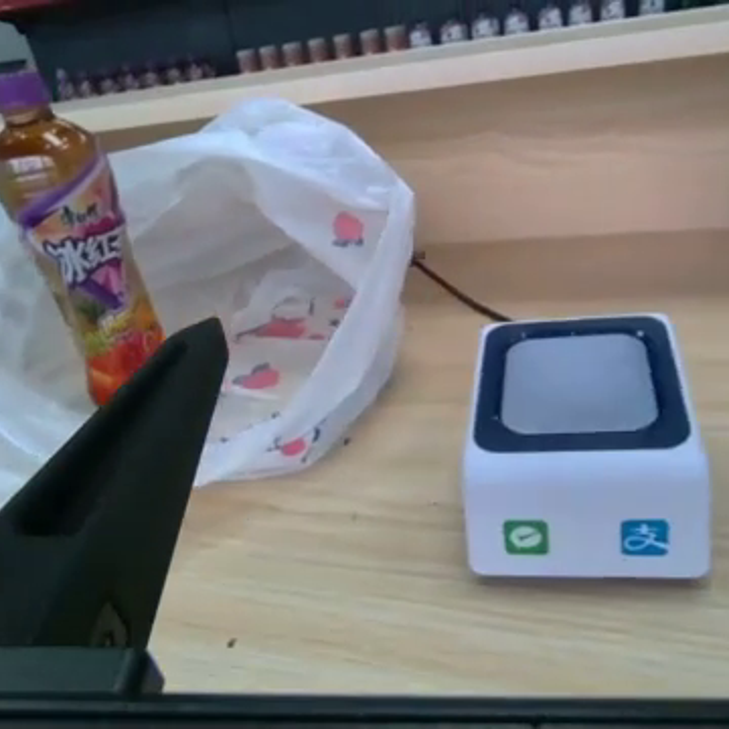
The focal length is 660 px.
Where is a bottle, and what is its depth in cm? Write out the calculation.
Position in the image: (77, 233)
Opposite edges: (30, 249), (120, 208)
Size in pixels = √((120 - 30)² + (249 - 208)²) = 99 px
Actual size ≈ 5.6 cm
Distance from the camera = focal length × actual size / size in pixels = 660 × 5.6 / 99 = 37.3 cm
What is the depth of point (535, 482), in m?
0.26
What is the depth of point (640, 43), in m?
0.44
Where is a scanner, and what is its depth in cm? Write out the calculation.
Position in the image: (588, 448)
Opposite edges: (466, 447), (701, 447)
Size in pixels = 701 - 466 = 235 px
Actual size ≈ 9.1 cm
Distance from the camera = focal length × actual size / size in pixels = 660 × 9.1 / 235 = 25.6 cm
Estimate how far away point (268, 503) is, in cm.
36.3
